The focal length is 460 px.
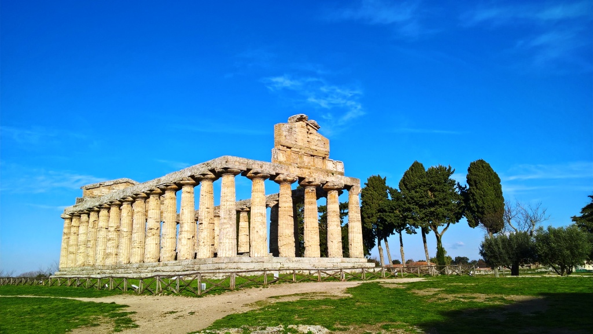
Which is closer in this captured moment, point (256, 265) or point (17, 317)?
point (17, 317)

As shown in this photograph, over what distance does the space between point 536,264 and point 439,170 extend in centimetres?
1405

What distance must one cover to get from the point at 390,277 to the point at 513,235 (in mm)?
14168

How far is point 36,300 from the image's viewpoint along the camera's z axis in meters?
26.3

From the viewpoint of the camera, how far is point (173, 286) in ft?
85.7

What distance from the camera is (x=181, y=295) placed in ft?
78.1

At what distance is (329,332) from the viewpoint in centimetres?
1486

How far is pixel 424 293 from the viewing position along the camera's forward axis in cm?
2267

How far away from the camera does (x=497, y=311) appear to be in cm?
1733

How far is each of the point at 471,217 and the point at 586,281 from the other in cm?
2479

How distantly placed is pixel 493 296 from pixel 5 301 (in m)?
26.6

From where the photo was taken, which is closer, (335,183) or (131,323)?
(131,323)

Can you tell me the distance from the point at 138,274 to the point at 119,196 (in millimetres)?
10273

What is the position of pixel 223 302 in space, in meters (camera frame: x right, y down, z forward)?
(-3.31, 6.17, 21.17)

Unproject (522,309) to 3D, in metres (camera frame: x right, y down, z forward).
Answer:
(8.52, 5.38, 17.55)

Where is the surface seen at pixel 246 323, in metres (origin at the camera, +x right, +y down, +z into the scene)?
(-1.72, 5.46, 16.17)

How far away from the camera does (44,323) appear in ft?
60.0

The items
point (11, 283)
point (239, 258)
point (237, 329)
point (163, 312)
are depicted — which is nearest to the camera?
point (237, 329)

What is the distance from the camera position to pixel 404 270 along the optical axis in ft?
114

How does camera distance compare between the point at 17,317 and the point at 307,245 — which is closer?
the point at 17,317

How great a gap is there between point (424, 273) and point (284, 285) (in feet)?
45.1

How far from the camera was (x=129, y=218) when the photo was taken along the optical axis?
44625mm

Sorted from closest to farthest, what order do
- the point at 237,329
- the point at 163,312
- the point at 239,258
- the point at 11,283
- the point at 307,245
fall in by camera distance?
the point at 237,329 → the point at 163,312 → the point at 239,258 → the point at 307,245 → the point at 11,283
